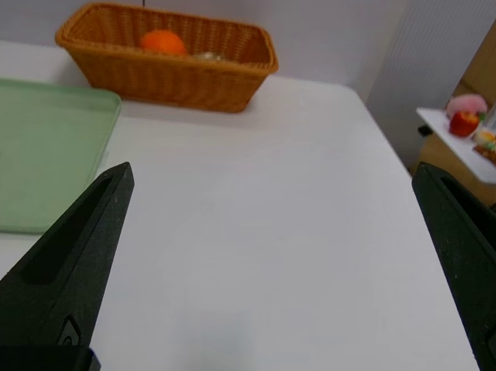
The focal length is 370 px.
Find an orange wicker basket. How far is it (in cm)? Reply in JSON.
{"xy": [188, 81], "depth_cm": 49.9}
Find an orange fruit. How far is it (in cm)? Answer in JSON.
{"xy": [158, 40], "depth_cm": 50.8}
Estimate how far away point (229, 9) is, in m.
0.615
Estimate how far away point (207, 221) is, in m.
0.368
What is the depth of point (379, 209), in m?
0.433
